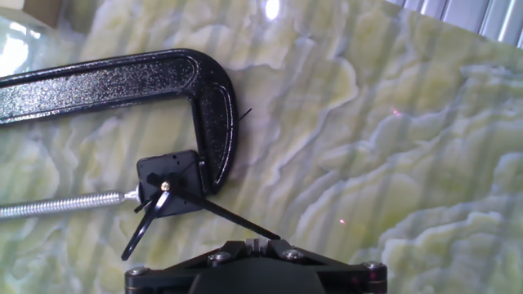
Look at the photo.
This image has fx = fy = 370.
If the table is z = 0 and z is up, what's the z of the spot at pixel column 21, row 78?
Its height is 0.6 inches.
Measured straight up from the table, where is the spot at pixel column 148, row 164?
It's 0.9 inches up.
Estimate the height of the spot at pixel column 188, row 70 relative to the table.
Its height is 0.6 inches.
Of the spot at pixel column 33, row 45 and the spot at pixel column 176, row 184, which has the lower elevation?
The spot at pixel column 33, row 45 is lower.
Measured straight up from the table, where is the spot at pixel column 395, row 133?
It's 0.0 inches up.
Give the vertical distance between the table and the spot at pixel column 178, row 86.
Its height is 0.6 inches.
